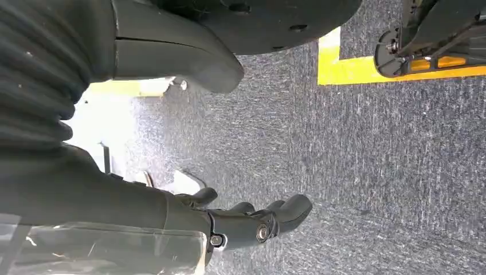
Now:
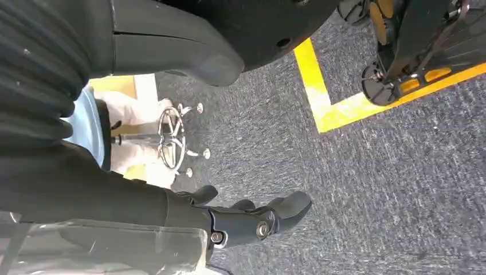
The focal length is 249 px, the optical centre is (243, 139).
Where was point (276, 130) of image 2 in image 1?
[278, 68]
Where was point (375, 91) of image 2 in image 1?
[385, 60]
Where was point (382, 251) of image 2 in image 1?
[335, 201]
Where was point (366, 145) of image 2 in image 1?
[357, 109]
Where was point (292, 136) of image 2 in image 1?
[291, 79]
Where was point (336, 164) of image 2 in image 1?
[323, 119]
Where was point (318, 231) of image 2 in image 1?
[289, 171]
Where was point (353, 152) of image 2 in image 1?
[342, 113]
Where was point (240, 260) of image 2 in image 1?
[216, 176]
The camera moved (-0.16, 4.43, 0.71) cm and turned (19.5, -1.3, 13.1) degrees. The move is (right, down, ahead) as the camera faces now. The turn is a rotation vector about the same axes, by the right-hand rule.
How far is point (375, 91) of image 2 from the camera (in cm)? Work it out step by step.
Match in image 1: (385, 60)
Lens distortion: small
With the camera's turn undone = (385, 60) rotated by (-19.5, 1.3, -13.1) degrees = (372, 117)
Shift in y = 117 − 91 = 26 px
Pixels from centre = 117 − 139 = -22 px
Depth = (focal length × move down − pixels from centre × move ahead) ÷ shift = (249 × 4.43 − (-22) × 0.71) ÷ 26 = (1103.07 − (-15.62)) ÷ 26 = 1118.69 ÷ 26 = 43.0 cm
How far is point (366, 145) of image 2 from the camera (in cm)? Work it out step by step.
Match in image 1: (357, 109)
Lens distortion: small
With the camera's turn undone = (357, 109) rotated by (-19.5, 1.3, -13.1) degrees = (364, 168)
Shift in y = 168 − 145 = 23 px
Pixels from centre = 168 − 139 = 29 px
Depth = (focal length × move down − pixels from centre × move ahead) ÷ shift = (249 × 4.43 − 29 × 0.71) ÷ 23 = (1103.07 − 20.59) ÷ 23 = 1082.48 ÷ 23 = 47.1 cm
